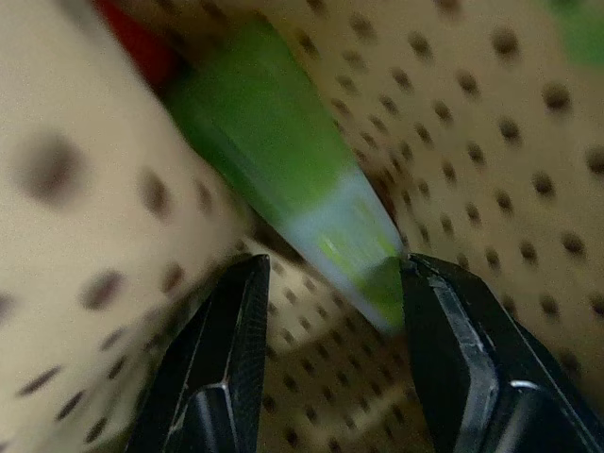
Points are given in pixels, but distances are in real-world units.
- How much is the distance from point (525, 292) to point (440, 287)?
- It's about 0.03 m.
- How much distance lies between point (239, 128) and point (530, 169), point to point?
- 0.06 m or so.
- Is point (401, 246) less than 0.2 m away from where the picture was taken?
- yep
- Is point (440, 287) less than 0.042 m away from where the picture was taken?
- nope
